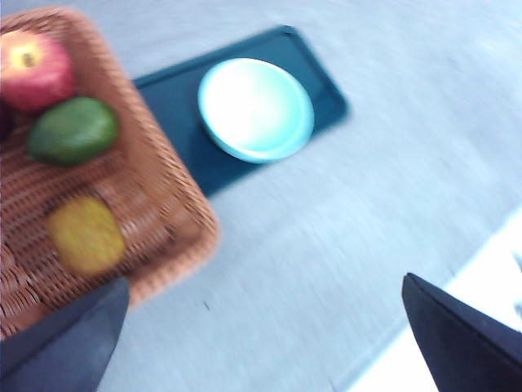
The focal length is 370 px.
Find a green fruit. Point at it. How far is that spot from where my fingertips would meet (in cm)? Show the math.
Where the fingertips would meet: pixel (270, 285), depth ≈ 12.3 cm
Green fruit: pixel (77, 130), depth ≈ 33.9 cm
Forward = object depth - fingertip depth = 33.9 - 12.3 = 21.6 cm
Right of the fingertips ≈ -17.4 cm
Down from the fingertips ≈ -9.0 cm
Straight-line distance = sqrt(forward^2 + right^2 + down^2) = sqrt(21.6^2 + (-17.4)^2 + (-9.0)^2) = 29.2 cm
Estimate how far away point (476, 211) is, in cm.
52.7
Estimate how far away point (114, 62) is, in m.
0.369
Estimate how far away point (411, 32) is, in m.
0.609
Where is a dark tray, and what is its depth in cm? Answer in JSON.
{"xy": [169, 90], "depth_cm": 44.5}
